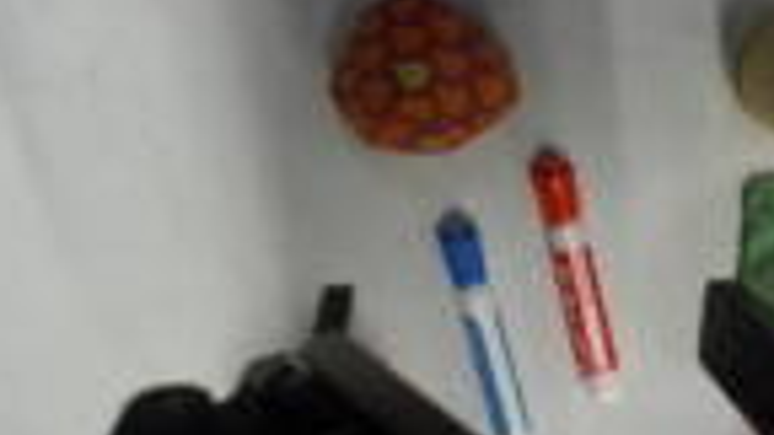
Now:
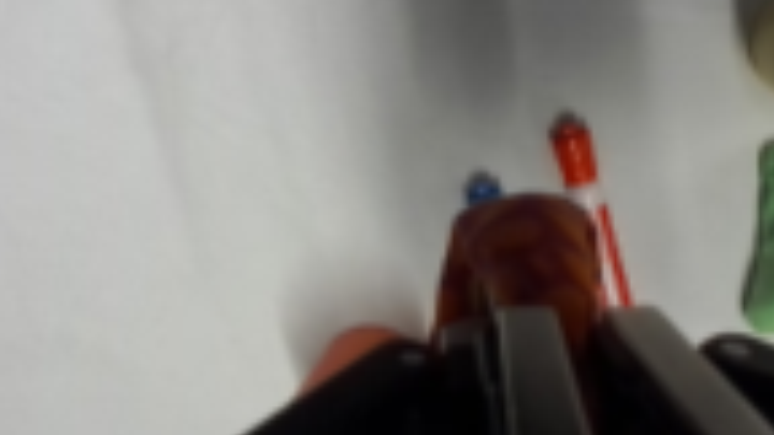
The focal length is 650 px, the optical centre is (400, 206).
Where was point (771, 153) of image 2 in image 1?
[755, 188]
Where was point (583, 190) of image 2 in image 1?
[565, 229]
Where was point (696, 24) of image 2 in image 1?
[680, 50]
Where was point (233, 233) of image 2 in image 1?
[161, 284]
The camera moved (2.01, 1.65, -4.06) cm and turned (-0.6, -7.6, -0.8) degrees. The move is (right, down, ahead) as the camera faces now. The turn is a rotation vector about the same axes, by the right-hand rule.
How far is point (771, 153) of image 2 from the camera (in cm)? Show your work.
Same point in image 1: (755, 188)
Lens distortion: small
Without the rotation = (755, 188) rotated by (0.6, 7.6, 0.8) degrees = (877, 185)
Parallax in x = 877 - 771 = 106 px
Pixels from centre = 877 - 400 = 477 px
Depth = (focal length * move right - pixels from centre * move ahead) / parallax = (650 * 2.01 - 477 * (-4.06)) / 106 = (1306.5 - (-1936.62)) / 106 = 3243.12 / 106 = 30.6 cm
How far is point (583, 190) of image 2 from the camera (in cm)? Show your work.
Same point in image 1: (565, 229)
Lens distortion: small
Without the rotation = (565, 229) rotated by (0.6, 7.6, 0.8) degrees = (660, 226)
Parallax in x = 660 - 583 = 77 px
Pixels from centre = 660 - 400 = 260 px
Depth = (focal length * move right - pixels from centre * move ahead) / parallax = (650 * 2.01 - 260 * (-4.06)) / 77 = (1306.5 - (-1055.6)) / 77 = 2362.1 / 77 = 30.7 cm
